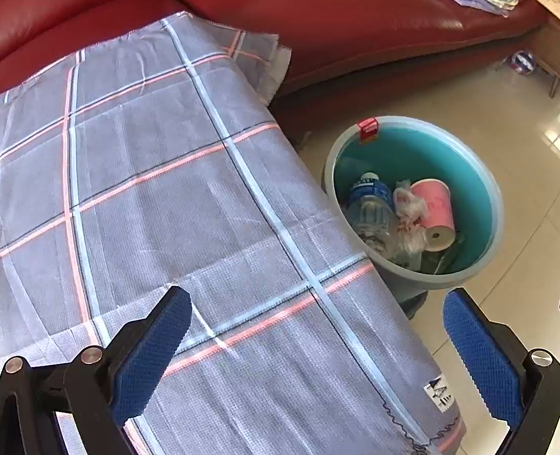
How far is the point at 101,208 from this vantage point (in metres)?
0.250

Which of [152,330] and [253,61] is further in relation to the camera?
[253,61]

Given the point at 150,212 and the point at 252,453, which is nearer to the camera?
the point at 252,453

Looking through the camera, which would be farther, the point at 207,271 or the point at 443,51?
the point at 443,51

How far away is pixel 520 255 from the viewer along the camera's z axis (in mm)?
743

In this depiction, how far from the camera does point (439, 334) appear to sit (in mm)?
655

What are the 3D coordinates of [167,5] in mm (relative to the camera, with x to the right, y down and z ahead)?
(-308, -555, 620)

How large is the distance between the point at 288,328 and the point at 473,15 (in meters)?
1.086

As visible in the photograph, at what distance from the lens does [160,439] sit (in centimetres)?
16.9

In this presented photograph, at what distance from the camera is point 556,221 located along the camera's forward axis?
79.7cm

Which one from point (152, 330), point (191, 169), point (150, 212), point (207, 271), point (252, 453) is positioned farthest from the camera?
point (191, 169)

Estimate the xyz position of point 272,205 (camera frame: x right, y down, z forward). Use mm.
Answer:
(-6, -18, 254)

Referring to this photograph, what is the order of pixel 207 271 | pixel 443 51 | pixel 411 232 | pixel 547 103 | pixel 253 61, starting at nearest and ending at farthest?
1. pixel 207 271
2. pixel 411 232
3. pixel 253 61
4. pixel 443 51
5. pixel 547 103

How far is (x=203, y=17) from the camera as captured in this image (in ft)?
1.871

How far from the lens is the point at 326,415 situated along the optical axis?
18.1 centimetres

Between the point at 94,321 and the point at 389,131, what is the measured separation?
0.400 meters

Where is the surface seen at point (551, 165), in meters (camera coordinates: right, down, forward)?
(1.118, -0.239, 0.924)

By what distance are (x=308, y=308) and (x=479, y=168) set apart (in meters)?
0.307

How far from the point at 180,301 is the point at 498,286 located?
2.888 feet

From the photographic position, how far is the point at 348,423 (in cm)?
17.8

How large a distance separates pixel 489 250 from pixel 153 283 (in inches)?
13.23

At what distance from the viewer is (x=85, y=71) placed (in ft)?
1.160

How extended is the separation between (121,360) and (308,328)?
156 mm
